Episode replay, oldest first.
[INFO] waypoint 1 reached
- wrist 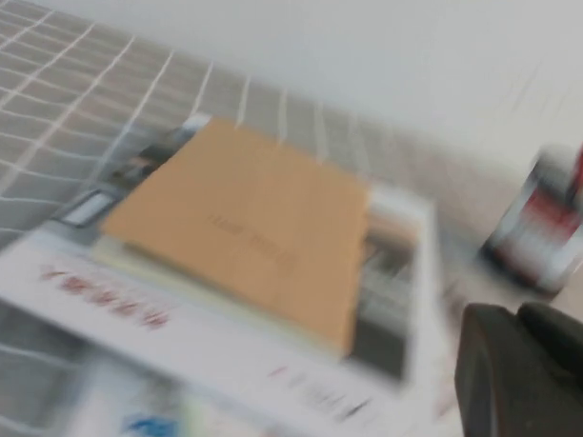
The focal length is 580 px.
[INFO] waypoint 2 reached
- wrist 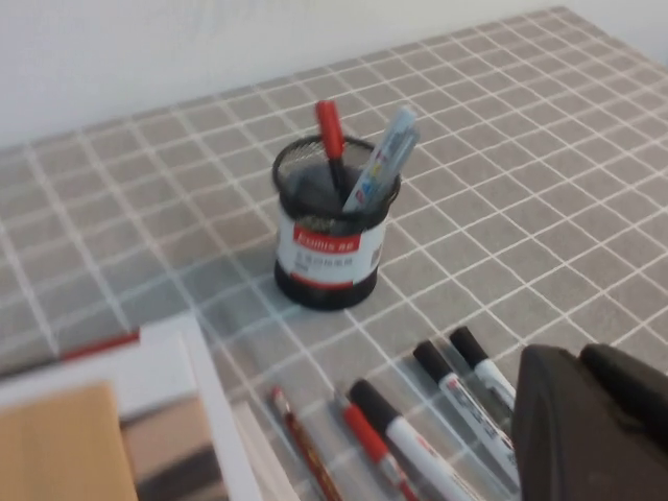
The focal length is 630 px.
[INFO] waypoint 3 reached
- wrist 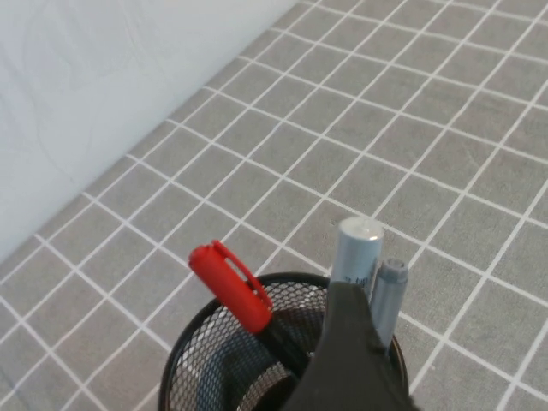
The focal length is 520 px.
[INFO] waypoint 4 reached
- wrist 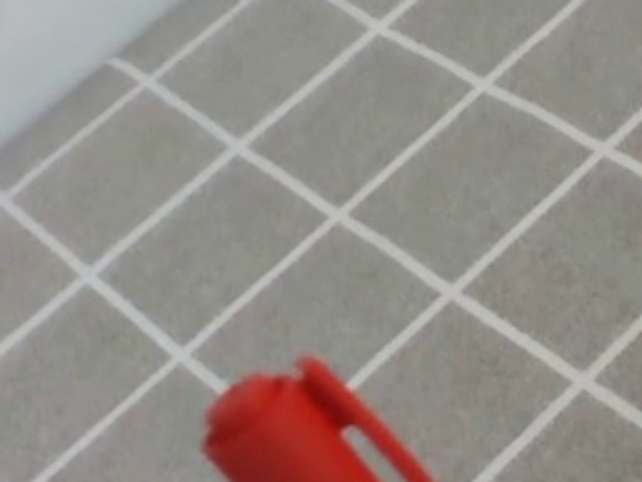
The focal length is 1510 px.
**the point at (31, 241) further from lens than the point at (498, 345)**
yes

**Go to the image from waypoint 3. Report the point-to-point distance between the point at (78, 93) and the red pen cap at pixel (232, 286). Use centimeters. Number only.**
26.7

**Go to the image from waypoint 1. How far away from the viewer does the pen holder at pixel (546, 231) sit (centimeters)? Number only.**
50.8

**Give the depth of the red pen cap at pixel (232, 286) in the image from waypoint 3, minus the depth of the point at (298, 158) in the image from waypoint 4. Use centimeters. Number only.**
-17.3

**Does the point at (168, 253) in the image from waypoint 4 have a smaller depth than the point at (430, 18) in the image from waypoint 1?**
yes

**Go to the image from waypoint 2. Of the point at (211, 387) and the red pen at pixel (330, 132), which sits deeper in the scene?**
red pen at pixel (330, 132)

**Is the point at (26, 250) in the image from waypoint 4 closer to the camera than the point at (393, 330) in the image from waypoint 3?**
no

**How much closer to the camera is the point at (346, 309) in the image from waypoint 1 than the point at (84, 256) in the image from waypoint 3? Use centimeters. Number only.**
7.5

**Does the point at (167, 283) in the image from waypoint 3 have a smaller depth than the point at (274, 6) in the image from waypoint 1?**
yes

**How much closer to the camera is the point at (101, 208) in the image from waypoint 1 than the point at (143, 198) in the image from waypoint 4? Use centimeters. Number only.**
5.9

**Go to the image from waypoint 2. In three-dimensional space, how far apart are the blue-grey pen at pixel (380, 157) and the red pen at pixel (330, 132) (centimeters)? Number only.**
4.3

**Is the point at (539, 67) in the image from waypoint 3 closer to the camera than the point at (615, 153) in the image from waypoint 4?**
no

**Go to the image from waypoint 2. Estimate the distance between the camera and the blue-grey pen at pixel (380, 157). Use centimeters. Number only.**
43.5

